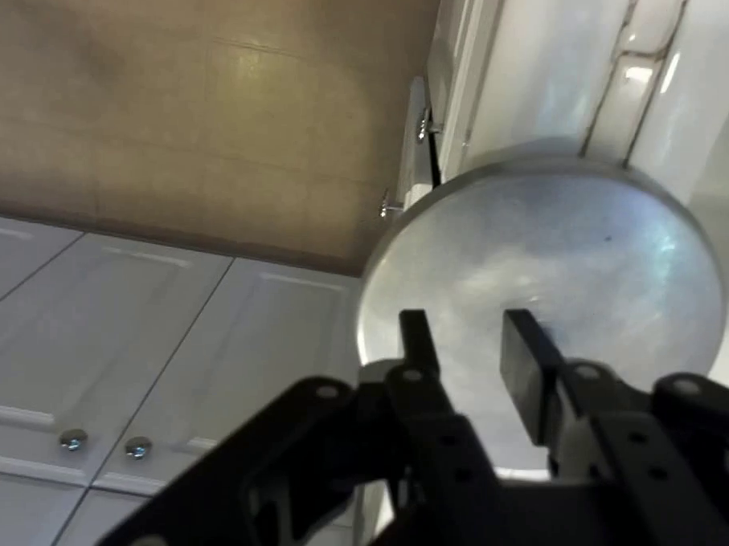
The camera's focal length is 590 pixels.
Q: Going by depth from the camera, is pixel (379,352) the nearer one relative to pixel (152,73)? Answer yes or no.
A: yes
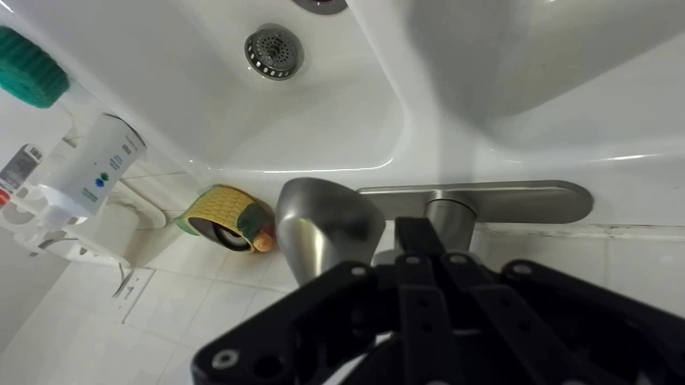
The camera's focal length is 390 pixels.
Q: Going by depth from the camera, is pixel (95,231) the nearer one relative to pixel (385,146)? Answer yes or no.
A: no
